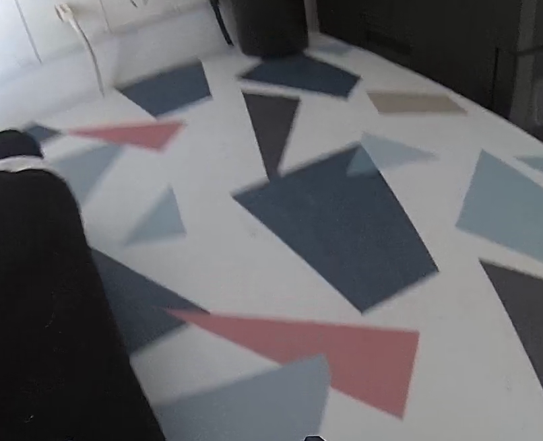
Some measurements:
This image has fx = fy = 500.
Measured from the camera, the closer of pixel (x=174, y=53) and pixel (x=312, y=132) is pixel (x=312, y=132).
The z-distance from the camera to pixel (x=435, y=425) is 221 millimeters.
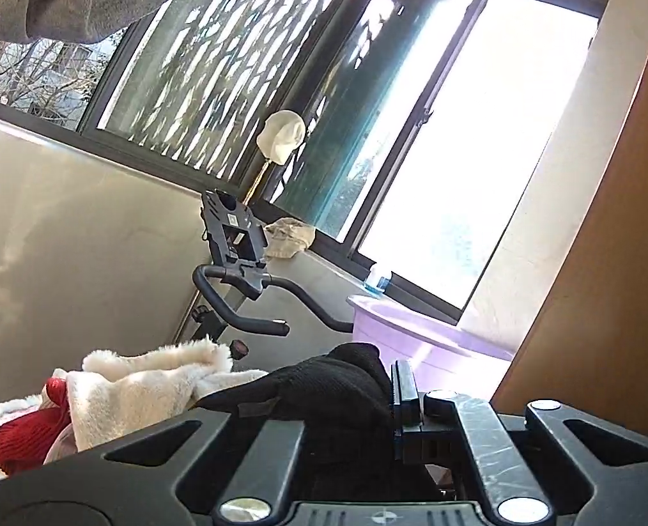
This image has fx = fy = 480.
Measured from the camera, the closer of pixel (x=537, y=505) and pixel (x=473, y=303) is pixel (x=537, y=505).
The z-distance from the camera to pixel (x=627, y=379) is 527 millimeters.
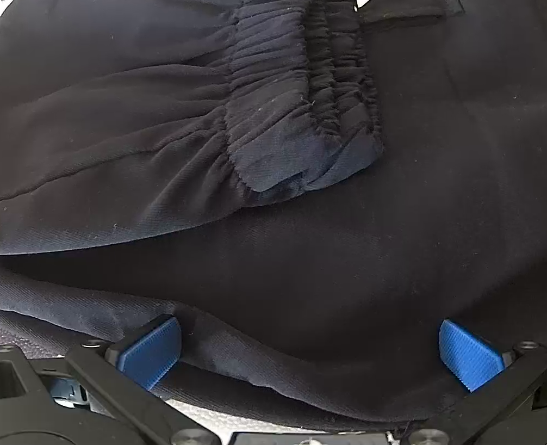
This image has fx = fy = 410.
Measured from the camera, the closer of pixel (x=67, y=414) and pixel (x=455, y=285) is pixel (x=67, y=414).
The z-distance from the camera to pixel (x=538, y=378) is 72 millimeters.
